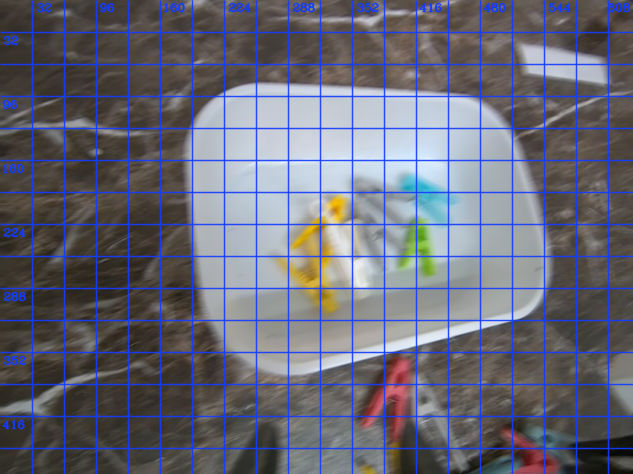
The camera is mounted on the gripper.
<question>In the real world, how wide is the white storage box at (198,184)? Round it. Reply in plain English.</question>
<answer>The white storage box at (198,184) has a width of 0.16 metres.</answer>
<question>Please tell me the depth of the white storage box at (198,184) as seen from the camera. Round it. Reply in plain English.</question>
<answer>The camera sees the white storage box at (198,184) at a depth of 0.16 metres.</answer>
